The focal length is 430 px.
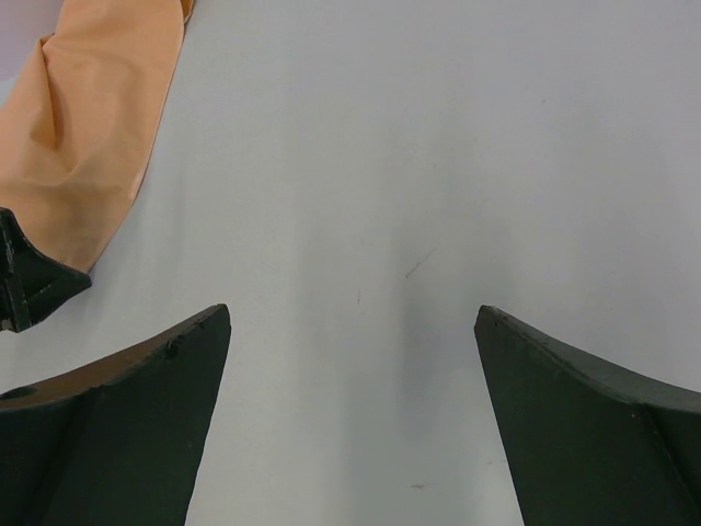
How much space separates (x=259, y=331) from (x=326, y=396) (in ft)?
0.245

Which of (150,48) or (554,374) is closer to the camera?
(554,374)

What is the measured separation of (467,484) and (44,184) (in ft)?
1.566

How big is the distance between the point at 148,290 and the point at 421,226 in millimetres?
249

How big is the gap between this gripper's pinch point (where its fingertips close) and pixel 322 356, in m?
0.159

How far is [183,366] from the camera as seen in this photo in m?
0.111

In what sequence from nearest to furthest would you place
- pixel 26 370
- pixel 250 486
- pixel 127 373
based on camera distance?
1. pixel 127 373
2. pixel 250 486
3. pixel 26 370

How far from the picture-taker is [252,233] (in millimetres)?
355

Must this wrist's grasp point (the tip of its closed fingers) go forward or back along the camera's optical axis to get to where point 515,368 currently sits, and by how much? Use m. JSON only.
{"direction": "back", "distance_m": 0.035}

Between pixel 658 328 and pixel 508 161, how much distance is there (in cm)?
13.6

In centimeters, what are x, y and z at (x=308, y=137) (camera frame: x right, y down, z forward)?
(-4.0, -10.9, 36.3)

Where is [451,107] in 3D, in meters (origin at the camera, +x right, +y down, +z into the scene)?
(0.072, -0.119, 0.320)

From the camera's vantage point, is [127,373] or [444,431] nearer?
[127,373]

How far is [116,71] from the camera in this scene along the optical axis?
1.538 feet

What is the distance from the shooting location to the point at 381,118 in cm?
34.0

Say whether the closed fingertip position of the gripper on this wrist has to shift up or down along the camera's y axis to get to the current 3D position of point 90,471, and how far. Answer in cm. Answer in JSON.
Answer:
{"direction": "down", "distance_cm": 1.8}

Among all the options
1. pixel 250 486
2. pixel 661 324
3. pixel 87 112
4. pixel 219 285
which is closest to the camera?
pixel 661 324

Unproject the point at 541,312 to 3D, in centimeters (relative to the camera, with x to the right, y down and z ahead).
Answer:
(11.2, 2.8, 25.6)

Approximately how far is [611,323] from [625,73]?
0.549ft

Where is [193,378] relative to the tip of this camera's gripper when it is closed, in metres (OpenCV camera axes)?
(-0.043, 0.014, -0.033)

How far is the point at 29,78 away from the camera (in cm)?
48.6

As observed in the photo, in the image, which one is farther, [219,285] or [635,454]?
[219,285]

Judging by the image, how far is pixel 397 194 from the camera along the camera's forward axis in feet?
1.035

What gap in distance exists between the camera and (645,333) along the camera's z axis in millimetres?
234

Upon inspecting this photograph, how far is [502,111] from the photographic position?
0.304 m

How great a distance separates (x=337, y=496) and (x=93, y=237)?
13.73 inches

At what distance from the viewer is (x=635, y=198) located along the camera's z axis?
0.255m
